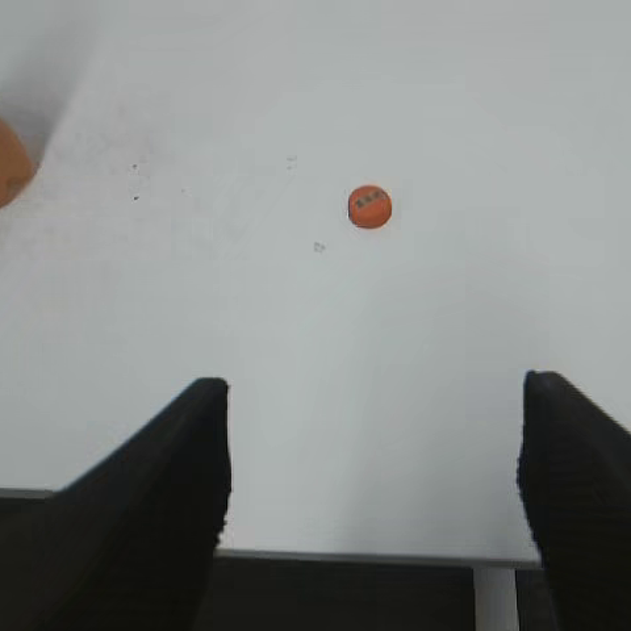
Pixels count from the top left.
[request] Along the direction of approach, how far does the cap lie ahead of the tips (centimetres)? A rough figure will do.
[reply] 30 cm.
